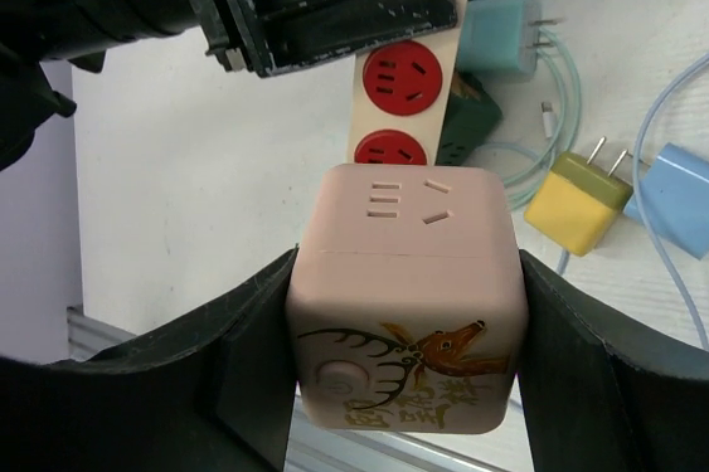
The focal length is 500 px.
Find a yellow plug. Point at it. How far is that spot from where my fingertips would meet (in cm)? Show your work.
Where the fingertips would meet: pixel (408, 261), depth: about 14.9 cm
Yellow plug: pixel (581, 199), depth: about 25.7 cm
Forward = object depth - fingertip depth = 25.7 - 14.9 = 10.8 cm
Right of the fingertips: about 8.9 cm
Down from the fingertips: about -1.9 cm
Total distance = sqrt(forward^2 + right^2 + down^2) = sqrt(10.8^2 + 8.9^2 + (-1.9)^2) = 14.1 cm
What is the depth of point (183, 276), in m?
0.558
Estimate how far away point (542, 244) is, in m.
0.302
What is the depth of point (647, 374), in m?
0.061
